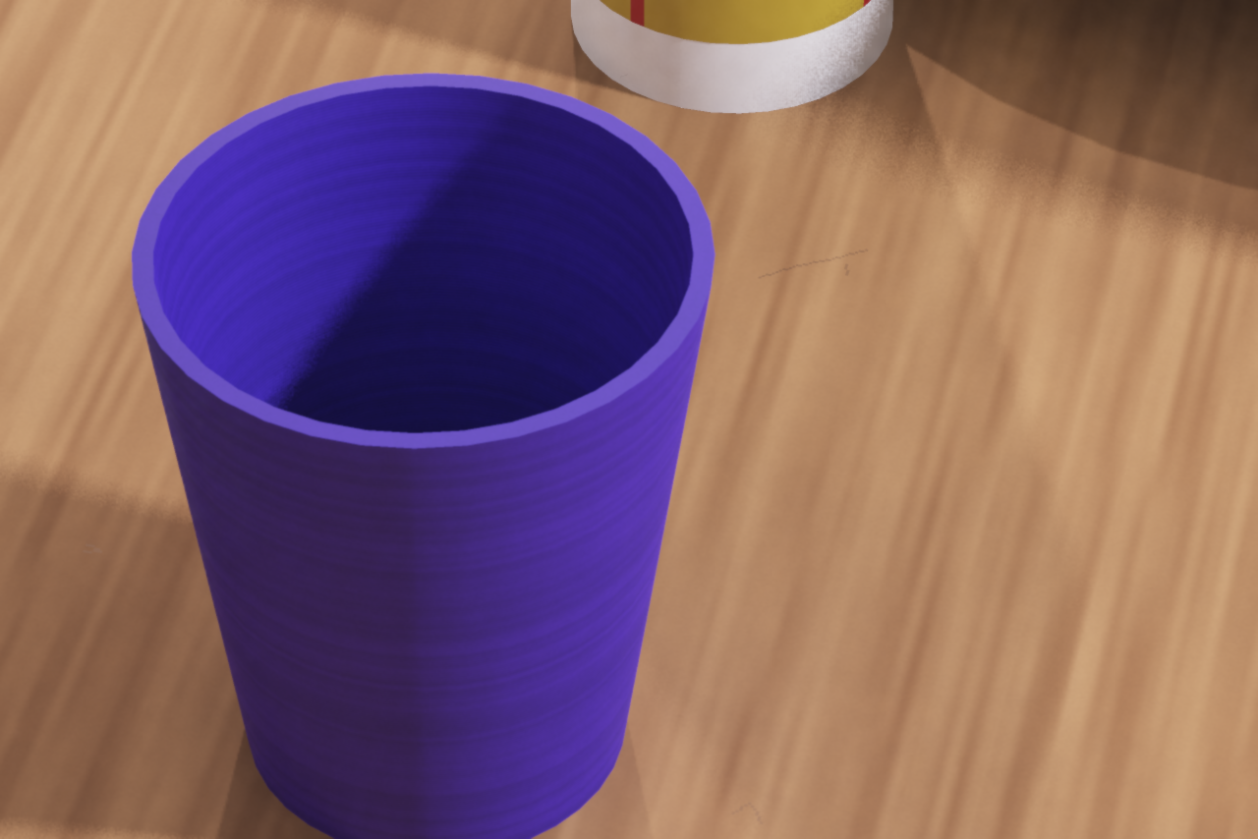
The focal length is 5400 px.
- camera-to-cup located at <428, 555> distance: 74.2 centimeters
- pixel <643, 489> camera range: 75.6 centimeters
- pixel <267, 561> observed depth: 75.4 centimeters
- pixel <570, 167> z distance from camera: 78.3 centimeters
